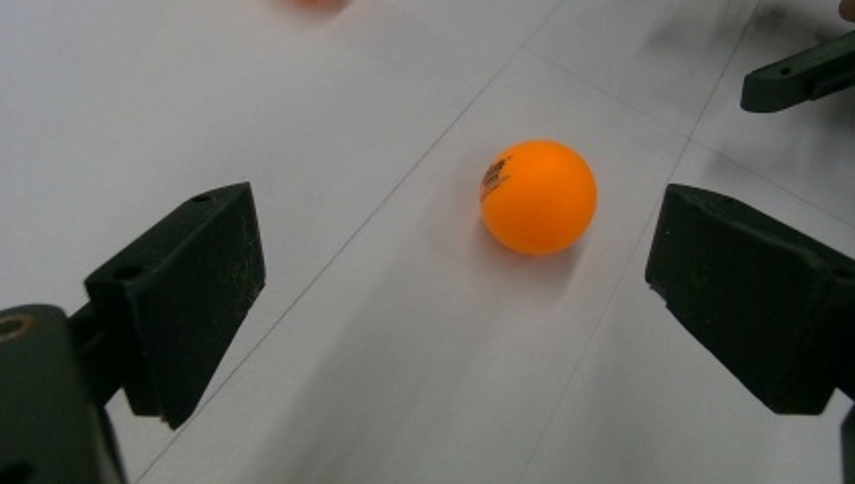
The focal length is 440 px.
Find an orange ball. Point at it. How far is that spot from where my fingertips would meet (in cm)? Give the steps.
Where the fingertips would meet: pixel (446, 223), depth ≈ 10.8 cm
Orange ball: pixel (539, 186), depth ≈ 13.8 cm
Ahead = object depth − fingertip depth = 13.8 − 10.8 = 3.0 cm
Right of the fingertips ≈ 3.1 cm
Down from the fingertips ≈ -1.3 cm
Distance = √(ahead² + right² + down²) = √(3.0² + 3.1² + (-1.3)²) = 4.5 cm
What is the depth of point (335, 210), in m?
0.17
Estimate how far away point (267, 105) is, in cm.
18.7
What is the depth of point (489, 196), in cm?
14.7
